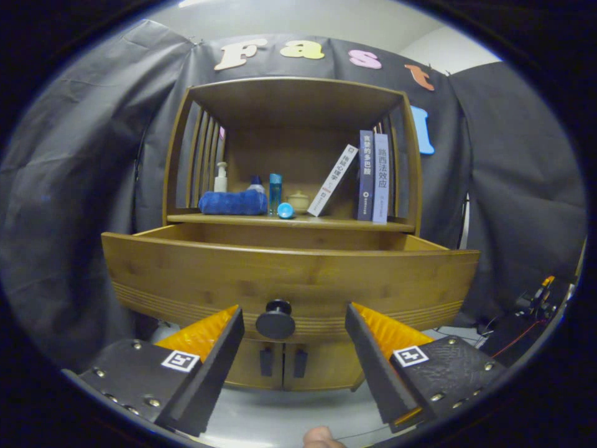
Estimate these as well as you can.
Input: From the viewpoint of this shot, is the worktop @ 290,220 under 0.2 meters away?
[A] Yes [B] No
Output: B
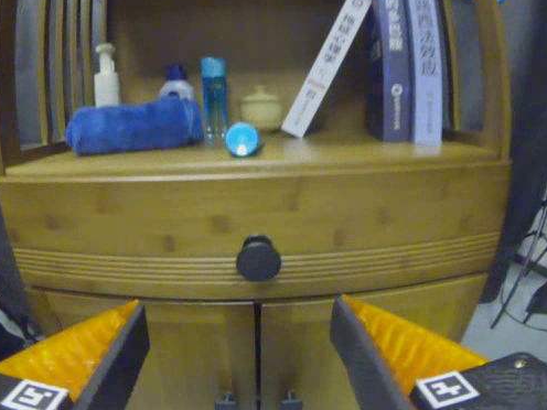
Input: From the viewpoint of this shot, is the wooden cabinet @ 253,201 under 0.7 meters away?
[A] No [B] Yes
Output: B
